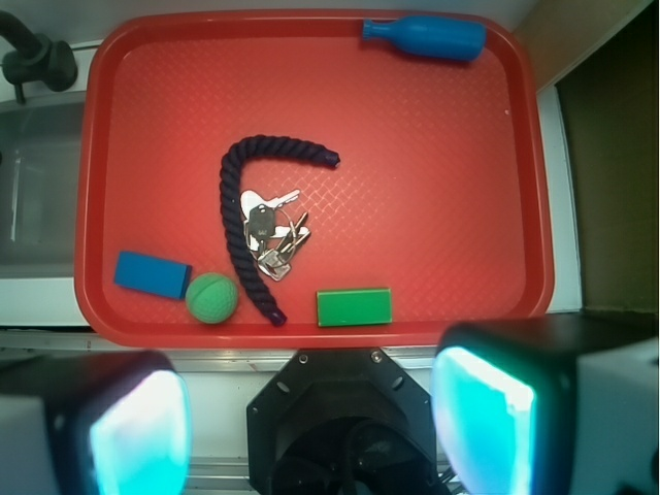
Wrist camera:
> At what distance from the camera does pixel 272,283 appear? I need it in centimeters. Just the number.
29.7
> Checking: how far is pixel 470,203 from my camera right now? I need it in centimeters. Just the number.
30.7
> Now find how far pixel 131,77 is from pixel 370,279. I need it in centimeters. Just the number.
29.6
